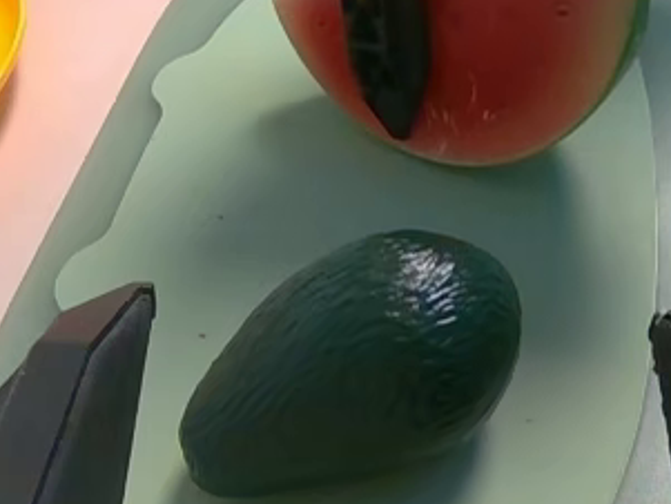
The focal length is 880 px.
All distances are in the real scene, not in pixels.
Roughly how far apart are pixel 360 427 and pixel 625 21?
14.9 cm

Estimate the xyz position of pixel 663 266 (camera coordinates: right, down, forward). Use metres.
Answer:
(0.099, 0.004, 0.267)

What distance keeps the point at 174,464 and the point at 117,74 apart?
181mm

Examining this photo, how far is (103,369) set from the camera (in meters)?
0.10

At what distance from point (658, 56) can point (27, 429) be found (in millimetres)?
303

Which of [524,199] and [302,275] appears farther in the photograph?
[524,199]

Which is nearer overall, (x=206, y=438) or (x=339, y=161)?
(x=206, y=438)

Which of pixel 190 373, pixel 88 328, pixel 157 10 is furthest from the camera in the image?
pixel 157 10

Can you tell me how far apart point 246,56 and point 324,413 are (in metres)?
0.19

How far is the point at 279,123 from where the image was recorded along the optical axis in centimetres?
32.4

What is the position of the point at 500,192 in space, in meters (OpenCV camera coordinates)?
(0.055, -0.020, 0.294)

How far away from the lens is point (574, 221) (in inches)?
11.08

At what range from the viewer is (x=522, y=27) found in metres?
0.26

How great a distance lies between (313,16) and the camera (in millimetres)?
298

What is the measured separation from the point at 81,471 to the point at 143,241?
20.5 centimetres

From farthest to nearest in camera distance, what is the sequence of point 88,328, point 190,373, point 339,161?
point 339,161
point 190,373
point 88,328

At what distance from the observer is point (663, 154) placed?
29.9 cm

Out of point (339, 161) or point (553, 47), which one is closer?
point (553, 47)

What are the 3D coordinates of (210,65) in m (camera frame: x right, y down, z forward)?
(-0.049, -0.073, 0.349)

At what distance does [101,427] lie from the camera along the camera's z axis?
9.9cm

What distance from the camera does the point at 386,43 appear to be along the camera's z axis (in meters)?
0.27

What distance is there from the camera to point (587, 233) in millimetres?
278

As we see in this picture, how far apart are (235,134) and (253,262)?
0.202 ft
